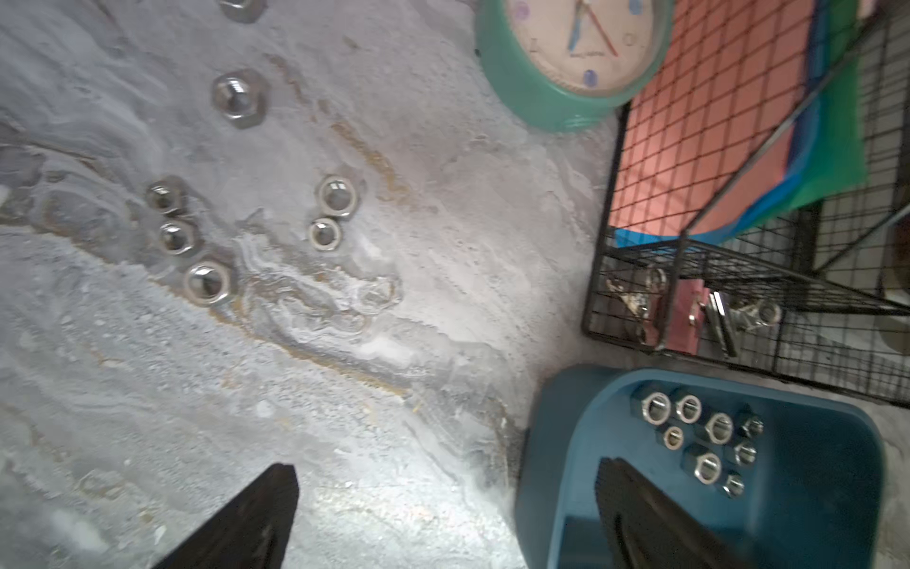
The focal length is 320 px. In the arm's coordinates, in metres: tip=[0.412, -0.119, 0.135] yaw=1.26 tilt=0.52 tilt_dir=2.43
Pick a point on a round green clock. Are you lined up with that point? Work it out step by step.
Round green clock: at (570, 56)
Where the gripper would land: (408, 372)
Error right in the image: about 0.097 m
Error up in the image: about 0.186 m
Image right, in the arm's axes = (cos(yaw), sin(yaw)) = (cos(1.26), sin(1.26)) = (0.306, 0.952)
Image up, in the arm's axes = (-sin(yaw), cos(yaw)) = (-0.952, 0.306)
Move = error right * image right + error up * image up = 0.097 * (0.306, 0.952) + 0.186 * (-0.952, 0.306) = (-0.147, 0.149) m
Goal = tip + move = (0.412, -0.119) + (-0.147, 0.149) = (0.265, 0.030) m
Length of the move = sqrt((-0.147)^2 + 0.149^2) = 0.209 m
Lined up (within 0.02 m)? 0.209 >= 0.02, so no
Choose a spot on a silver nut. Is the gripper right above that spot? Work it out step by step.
Silver nut: at (241, 87)
Where the gripper would land: (408, 372)
Error right in the image: about -0.096 m
Error up in the image: about 0.161 m
Image right, in the arm's axes = (cos(yaw), sin(yaw)) = (cos(1.26), sin(1.26)) = (0.306, 0.952)
Image up, in the arm's axes = (-sin(yaw), cos(yaw)) = (-0.952, 0.306)
Move = error right * image right + error up * image up = -0.096 * (0.306, 0.952) + 0.161 * (-0.952, 0.306) = (-0.183, -0.042) m
Goal = tip + move = (0.412, -0.119) + (-0.183, -0.042) = (0.229, -0.161) m
Length of the move = sqrt((-0.183)^2 + (-0.042)^2) = 0.188 m
Lined up (within 0.02 m)? 0.188 >= 0.02, so no
